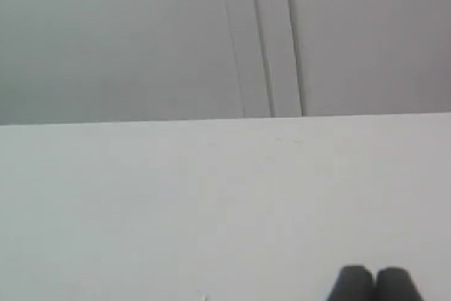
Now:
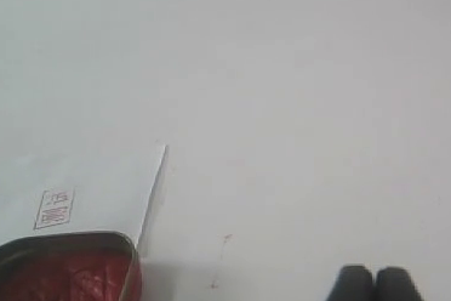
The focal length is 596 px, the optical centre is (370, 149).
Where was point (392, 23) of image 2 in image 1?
[410, 163]
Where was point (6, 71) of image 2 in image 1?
[62, 223]
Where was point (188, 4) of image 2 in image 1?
[224, 149]
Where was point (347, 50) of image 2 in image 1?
[369, 192]
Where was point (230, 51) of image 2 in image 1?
[263, 196]
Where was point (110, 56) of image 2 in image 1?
[155, 205]
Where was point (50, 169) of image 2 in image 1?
out of view
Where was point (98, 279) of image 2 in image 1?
out of view
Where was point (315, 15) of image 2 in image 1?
[339, 157]
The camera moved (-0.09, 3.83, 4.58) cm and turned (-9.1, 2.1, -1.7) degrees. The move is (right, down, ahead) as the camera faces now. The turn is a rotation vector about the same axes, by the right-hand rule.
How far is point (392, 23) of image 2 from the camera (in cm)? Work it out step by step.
Match in image 1: (410, 163)
Lens distortion: small
Corrected for the turn = (410, 163) rotated by (9.1, -2.1, 1.7) degrees = (389, 69)
Shift in y = 69 - 23 = 46 px
Pixels from centre = 69 - 149 = -80 px
Depth = (focal length × move down - pixels from centre × move ahead) / shift = (596 × 3.83 - (-80) × 4.58) / 46 = (2282.68 - (-366.4)) / 46 = 2649.08 / 46 = 57.6 cm
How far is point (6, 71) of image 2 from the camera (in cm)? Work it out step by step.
Match in image 1: (62, 223)
Lens distortion: too large to triangulate
Estimated depth ≈ 52.1 cm
